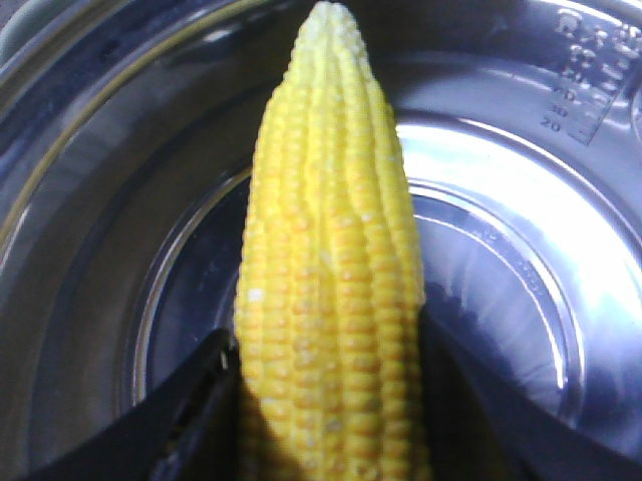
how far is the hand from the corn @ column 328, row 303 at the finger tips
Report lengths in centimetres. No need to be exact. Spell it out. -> Three centimetres
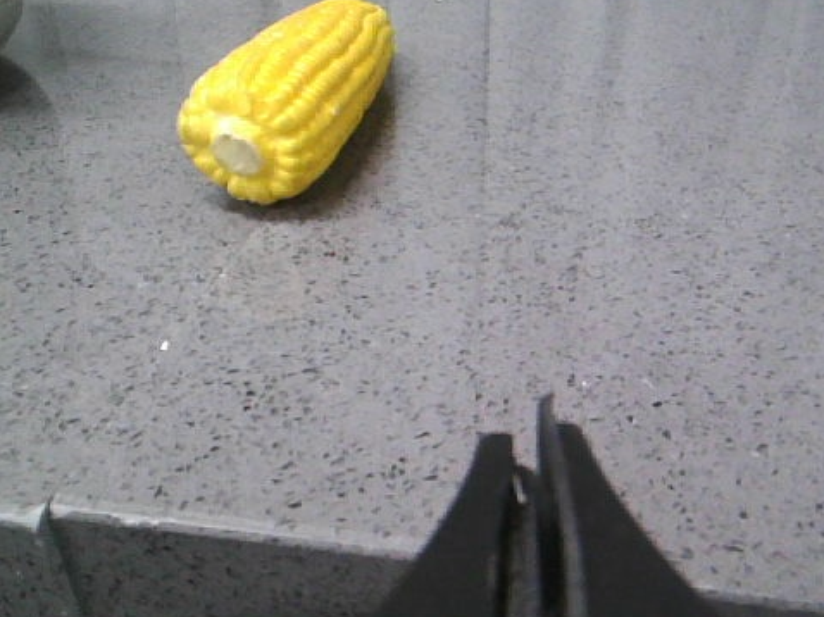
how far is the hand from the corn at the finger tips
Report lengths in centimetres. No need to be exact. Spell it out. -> Twenty centimetres
